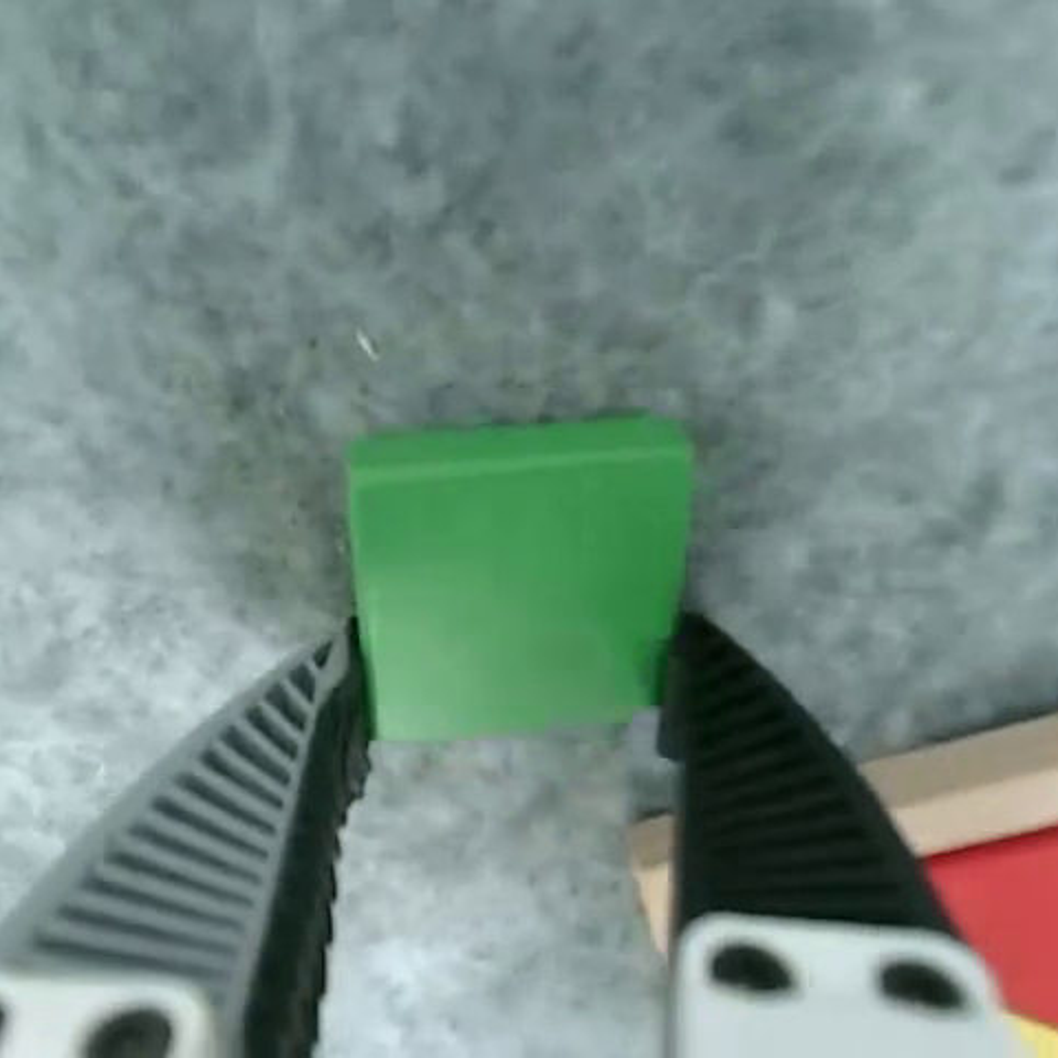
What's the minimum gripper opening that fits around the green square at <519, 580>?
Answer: 3.5 centimeters
